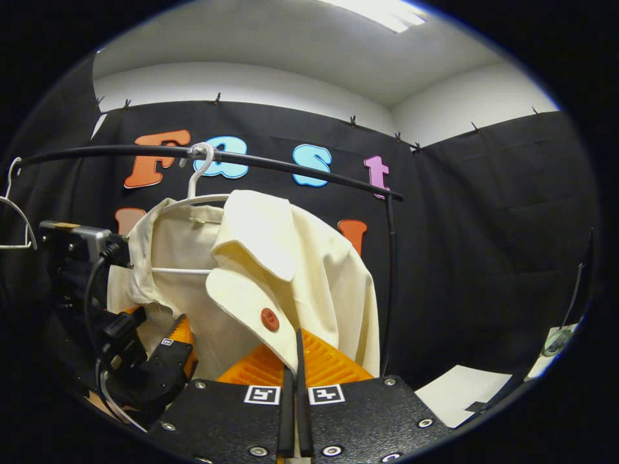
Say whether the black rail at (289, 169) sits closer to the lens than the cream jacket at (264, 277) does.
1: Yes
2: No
2
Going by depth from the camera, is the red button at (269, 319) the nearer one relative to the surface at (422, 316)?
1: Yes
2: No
1
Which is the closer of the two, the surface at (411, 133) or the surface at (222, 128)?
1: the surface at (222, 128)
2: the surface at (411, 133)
1
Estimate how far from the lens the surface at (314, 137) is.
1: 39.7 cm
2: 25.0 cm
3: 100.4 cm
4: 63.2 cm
3
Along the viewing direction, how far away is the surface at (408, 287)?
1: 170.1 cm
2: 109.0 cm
2
